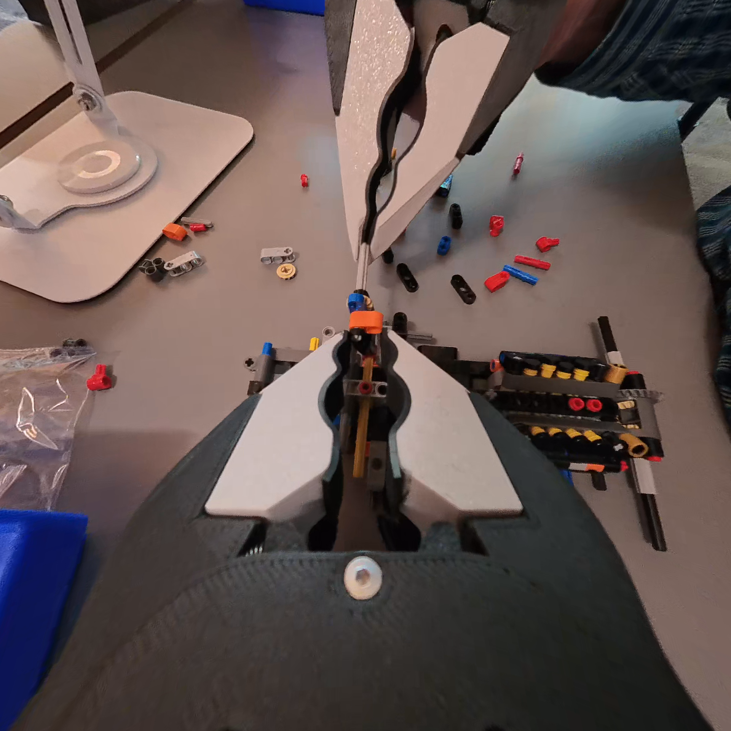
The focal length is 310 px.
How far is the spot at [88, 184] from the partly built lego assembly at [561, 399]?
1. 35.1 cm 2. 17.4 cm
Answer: 1.
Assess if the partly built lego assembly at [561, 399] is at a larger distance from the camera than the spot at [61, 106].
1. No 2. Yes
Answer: 1.
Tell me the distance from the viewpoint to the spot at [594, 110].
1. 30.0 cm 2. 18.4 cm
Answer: 1.
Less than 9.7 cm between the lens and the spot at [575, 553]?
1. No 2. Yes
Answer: 2.
